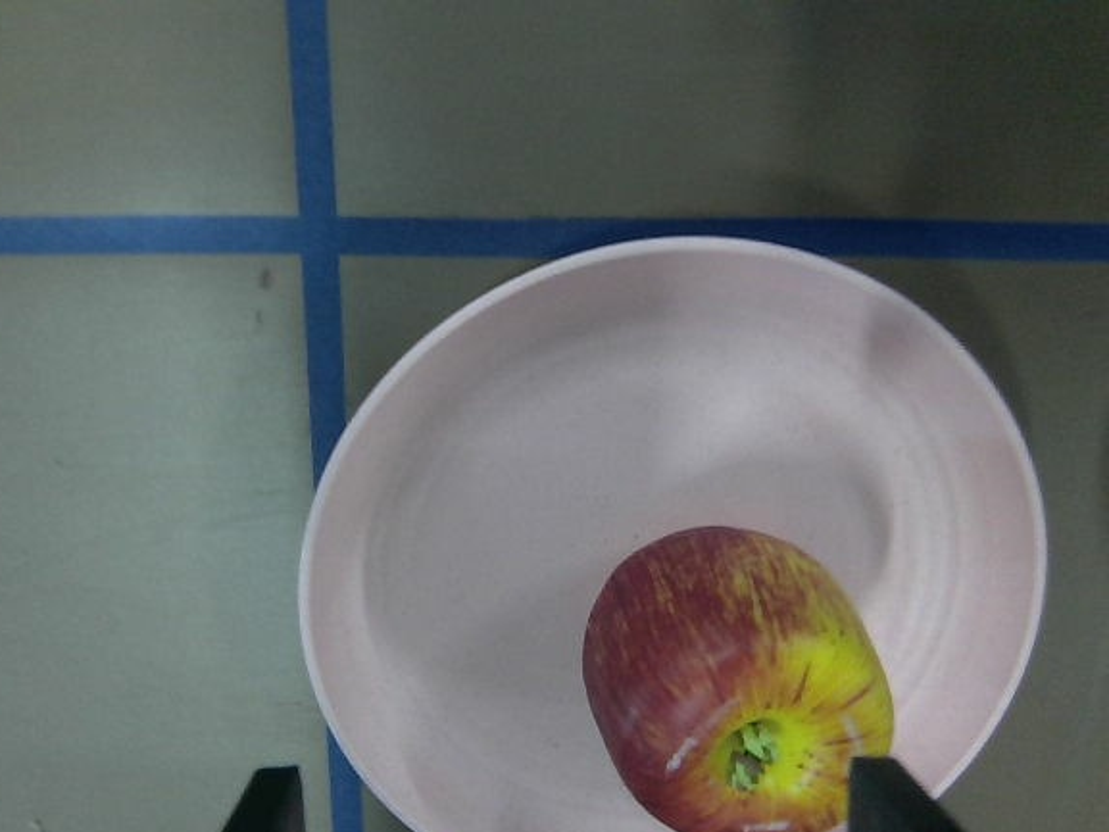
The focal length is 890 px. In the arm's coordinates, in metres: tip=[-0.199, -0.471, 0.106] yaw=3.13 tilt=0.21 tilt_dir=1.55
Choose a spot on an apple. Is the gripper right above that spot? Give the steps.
Apple: pixel (735, 681)
Where the gripper would land: (542, 559)
Offset right in the image: about 0.039 m
Offset up in the image: about -0.001 m
Image right, in the arm's axes = (cos(yaw), sin(yaw)) = (cos(3.13), sin(3.13)) = (-1.000, 0.012)
Image up, in the arm's axes = (-sin(yaw), cos(yaw)) = (-0.012, -1.000)
Move = offset right * image right + offset up * image up = 0.039 * (-1.000, 0.012) + (-0.001) * (-0.012, -1.000) = (-0.039, 0.001) m
New position = tip + move = (-0.199, -0.471) + (-0.039, 0.001) = (-0.238, -0.470) m
Length of the move = sqrt((-0.039)^2 + 0.001^2) = 0.039 m
Lined up (within 0.02 m)? 0.039 >= 0.02, so no
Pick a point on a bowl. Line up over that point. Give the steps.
Bowl: pixel (637, 392)
Where the gripper would land: (542, 559)
Offset right in the image: about 0.024 m
Offset up in the image: about 0.049 m
Image right, in the arm's axes = (cos(yaw), sin(yaw)) = (cos(3.13), sin(3.13)) = (-1.000, 0.012)
Image up, in the arm's axes = (-sin(yaw), cos(yaw)) = (-0.012, -1.000)
Move = offset right * image right + offset up * image up = 0.024 * (-1.000, 0.012) + 0.049 * (-0.012, -1.000) = (-0.025, -0.049) m
New position = tip + move = (-0.199, -0.471) + (-0.025, -0.049) = (-0.224, -0.520) m
Length of the move = sqrt((-0.025)^2 + (-0.049)^2) = 0.055 m
Lined up to begin with (within 0.02 m)? 0.055 >= 0.02, so no
